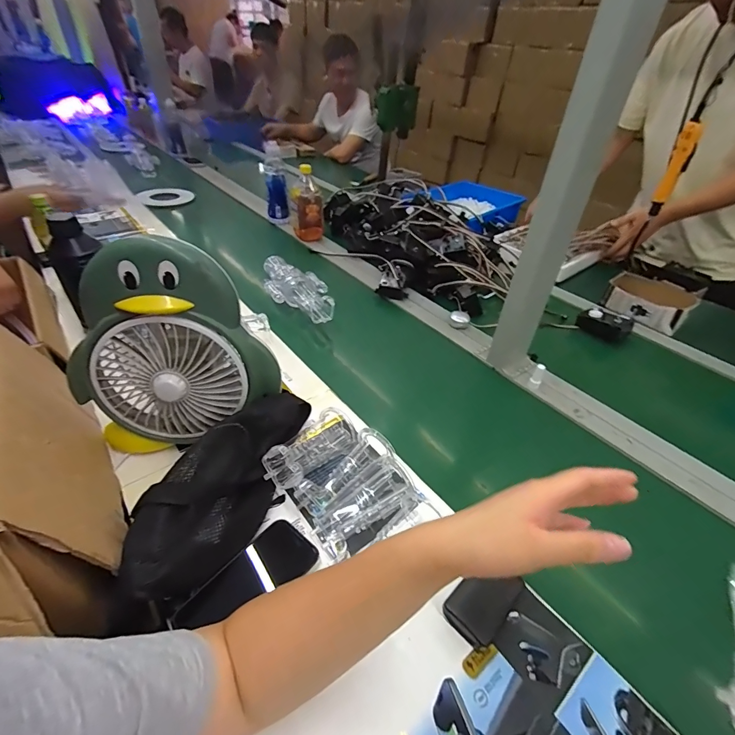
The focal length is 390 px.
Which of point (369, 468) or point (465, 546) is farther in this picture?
point (369, 468)

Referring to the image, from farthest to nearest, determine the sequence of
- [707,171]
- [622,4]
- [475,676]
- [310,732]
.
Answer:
[707,171] > [622,4] > [475,676] > [310,732]

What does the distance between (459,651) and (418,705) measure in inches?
2.45

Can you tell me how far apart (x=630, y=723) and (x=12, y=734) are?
18.78 inches

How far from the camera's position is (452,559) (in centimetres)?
26.6

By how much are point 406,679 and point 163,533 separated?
0.28 m

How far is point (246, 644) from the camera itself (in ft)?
1.04

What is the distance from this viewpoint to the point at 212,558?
0.41m

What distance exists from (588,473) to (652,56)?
1.38 meters

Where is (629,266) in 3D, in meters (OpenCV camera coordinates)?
(0.859, -0.331, 1.275)

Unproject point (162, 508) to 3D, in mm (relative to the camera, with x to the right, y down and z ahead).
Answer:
(-218, 150, 414)

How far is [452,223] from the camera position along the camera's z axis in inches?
42.13

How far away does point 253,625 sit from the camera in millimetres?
327

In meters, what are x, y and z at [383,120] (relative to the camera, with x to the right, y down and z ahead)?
(0.056, -0.851, 1.343)

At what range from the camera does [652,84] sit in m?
1.11

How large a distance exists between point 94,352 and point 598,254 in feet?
4.09

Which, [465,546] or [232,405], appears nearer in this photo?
[465,546]

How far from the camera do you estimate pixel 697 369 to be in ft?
2.78

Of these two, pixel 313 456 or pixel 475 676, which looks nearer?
pixel 475 676

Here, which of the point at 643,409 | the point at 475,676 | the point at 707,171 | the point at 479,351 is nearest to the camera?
the point at 475,676

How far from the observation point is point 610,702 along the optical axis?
0.37 meters

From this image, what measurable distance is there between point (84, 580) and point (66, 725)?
180 mm

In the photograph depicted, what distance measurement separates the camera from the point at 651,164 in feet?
4.01
